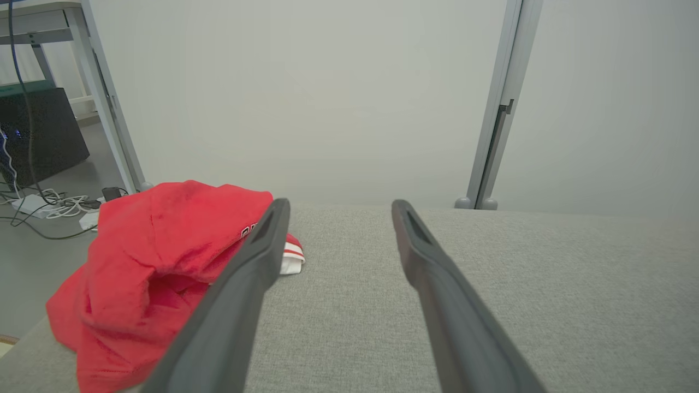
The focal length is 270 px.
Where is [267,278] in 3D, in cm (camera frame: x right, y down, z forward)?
(-2.5, 2.7, 8.0)

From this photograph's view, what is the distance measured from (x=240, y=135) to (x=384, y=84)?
15.68 inches

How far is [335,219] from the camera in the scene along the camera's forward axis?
16.58 inches

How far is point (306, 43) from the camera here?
59.8 centimetres

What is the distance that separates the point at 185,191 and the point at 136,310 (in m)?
0.162

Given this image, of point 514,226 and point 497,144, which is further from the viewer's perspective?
point 497,144

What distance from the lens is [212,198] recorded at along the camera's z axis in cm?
32.3

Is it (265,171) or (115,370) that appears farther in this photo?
(265,171)

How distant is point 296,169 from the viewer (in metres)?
0.742

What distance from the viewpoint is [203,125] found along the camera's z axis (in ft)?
2.337

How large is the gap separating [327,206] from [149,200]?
0.262m

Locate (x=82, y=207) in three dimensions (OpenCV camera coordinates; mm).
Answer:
(-1147, 74, 1097)

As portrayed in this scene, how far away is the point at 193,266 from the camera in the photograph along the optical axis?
22.5cm

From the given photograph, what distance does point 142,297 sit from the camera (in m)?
0.194

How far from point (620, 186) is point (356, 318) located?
0.814 metres

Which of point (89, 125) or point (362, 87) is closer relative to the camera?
point (362, 87)

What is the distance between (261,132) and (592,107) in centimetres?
79.4

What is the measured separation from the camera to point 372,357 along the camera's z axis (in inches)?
8.69

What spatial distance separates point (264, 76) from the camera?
63.8 centimetres

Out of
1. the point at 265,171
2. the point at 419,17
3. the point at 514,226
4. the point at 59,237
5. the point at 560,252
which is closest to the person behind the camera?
the point at 560,252

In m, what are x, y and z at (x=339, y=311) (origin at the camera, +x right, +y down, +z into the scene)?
(-0.010, 0.118, 0.259)

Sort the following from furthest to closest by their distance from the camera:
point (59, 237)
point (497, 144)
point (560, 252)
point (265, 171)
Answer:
point (59, 237) → point (265, 171) → point (497, 144) → point (560, 252)

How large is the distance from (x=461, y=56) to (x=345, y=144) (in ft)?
1.080
